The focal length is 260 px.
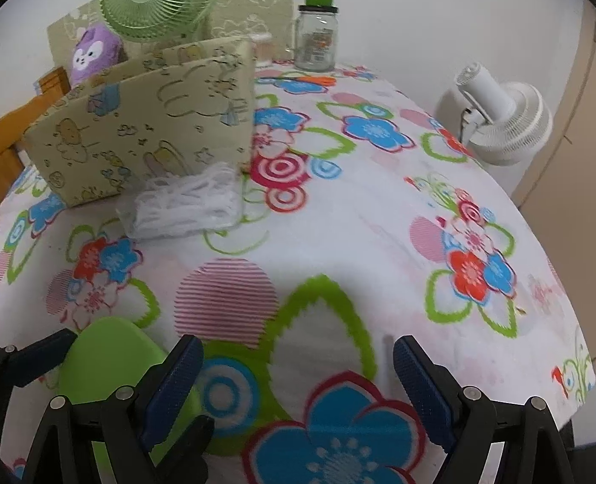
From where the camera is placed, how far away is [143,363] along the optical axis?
0.099m

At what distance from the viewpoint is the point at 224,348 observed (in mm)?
118

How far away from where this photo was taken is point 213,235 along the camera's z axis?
0.162 metres

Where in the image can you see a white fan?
(504, 119)

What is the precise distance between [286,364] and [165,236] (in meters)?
0.115

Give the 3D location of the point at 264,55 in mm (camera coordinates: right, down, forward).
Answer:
(-67, -383, 433)

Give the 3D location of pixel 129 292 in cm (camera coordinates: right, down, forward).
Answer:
(-10.3, 2.8, 13.4)

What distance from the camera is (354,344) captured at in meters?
0.120

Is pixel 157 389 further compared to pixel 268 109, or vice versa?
pixel 268 109

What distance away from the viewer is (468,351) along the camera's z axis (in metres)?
0.116

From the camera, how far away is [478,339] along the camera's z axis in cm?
12.0

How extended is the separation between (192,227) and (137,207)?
47 mm

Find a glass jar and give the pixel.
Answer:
[316,39]

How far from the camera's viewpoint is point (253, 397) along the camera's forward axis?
0.339 ft

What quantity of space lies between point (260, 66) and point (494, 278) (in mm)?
533

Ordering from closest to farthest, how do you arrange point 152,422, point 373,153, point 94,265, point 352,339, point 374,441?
point 152,422 → point 374,441 → point 352,339 → point 94,265 → point 373,153

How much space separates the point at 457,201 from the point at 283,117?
0.201 meters

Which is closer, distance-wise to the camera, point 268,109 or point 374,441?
point 374,441

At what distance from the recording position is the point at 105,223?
0.559 feet
